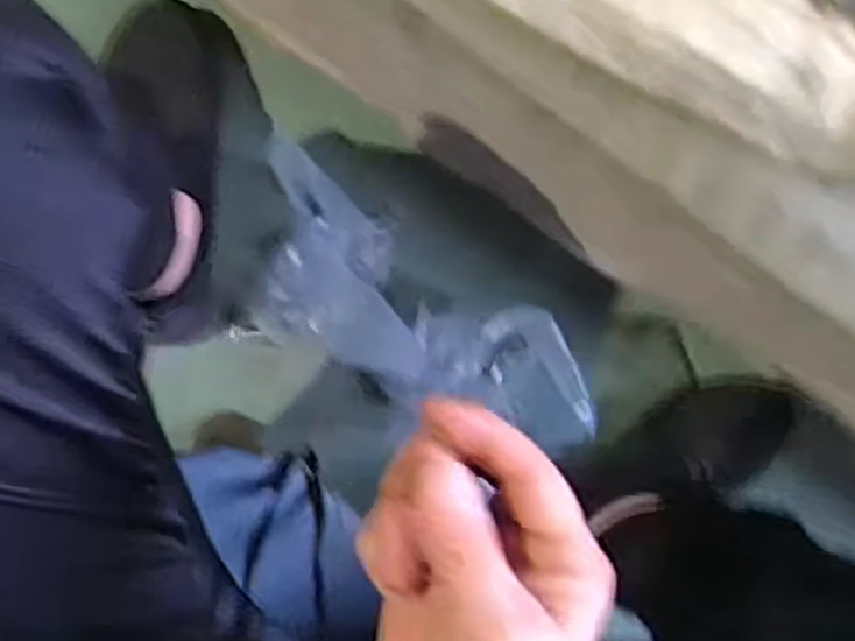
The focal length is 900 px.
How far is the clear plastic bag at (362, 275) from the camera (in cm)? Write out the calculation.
Opposite edges: (272, 163), (596, 422)
Actual size ≈ 29.5 cm
Size in pixels = √((596 - 272)² + (422 - 163)²) = 415 px
Distance = focal length × actual size / size in pixels = 900 × 29.5 / 415 = 64.0 cm
